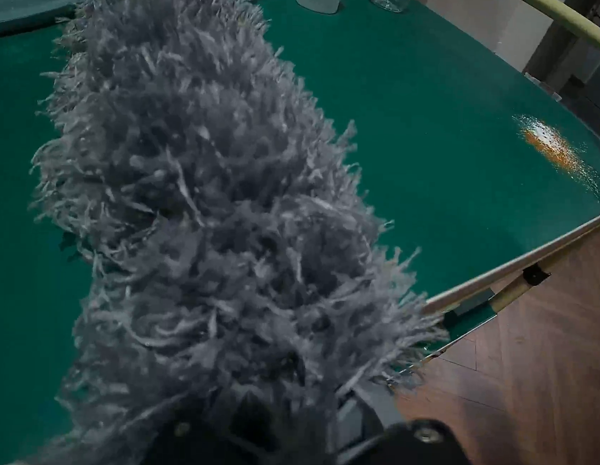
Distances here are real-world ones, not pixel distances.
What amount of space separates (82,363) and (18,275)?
50 mm

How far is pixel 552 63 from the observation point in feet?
9.498

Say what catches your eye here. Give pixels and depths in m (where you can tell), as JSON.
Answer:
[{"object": "grey shaggy duster", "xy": [201, 160]}, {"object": "dark green top shelf", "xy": [408, 87], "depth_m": 0.315}]

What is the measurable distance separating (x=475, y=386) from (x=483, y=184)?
98.3cm

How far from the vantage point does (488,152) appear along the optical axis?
0.892ft

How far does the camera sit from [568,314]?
1295mm

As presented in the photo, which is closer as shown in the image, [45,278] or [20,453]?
[20,453]

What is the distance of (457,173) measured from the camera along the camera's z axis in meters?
0.235

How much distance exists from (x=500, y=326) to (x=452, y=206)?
1193mm

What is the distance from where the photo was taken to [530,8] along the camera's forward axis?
237.9 centimetres

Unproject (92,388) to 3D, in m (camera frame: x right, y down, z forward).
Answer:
(-0.058, 0.042, 0.087)

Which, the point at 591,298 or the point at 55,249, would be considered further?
the point at 591,298

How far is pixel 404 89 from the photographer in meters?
0.308

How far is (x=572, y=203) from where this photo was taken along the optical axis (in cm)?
25.9

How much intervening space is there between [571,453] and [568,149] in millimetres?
1135

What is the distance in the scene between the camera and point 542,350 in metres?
1.130

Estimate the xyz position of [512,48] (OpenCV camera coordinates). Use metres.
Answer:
(1.772, -1.586, 2.672)

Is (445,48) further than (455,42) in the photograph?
No
